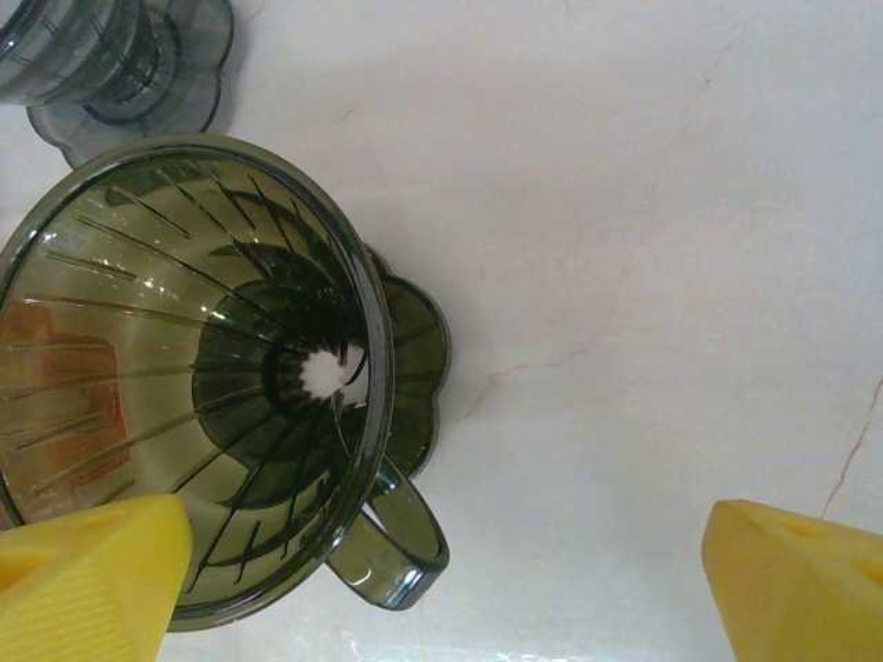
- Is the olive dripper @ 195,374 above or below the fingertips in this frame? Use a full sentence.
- The olive dripper @ 195,374 appears above the fingertips in the frame.
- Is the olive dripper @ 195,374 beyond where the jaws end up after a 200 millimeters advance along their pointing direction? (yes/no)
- No
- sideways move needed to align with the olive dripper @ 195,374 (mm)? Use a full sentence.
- Measured sideways from the fingers, the position of the olive dripper @ 195,374 is 76 millimeters left.
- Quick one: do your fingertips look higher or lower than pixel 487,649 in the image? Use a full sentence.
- The fingertips are higher in the image.
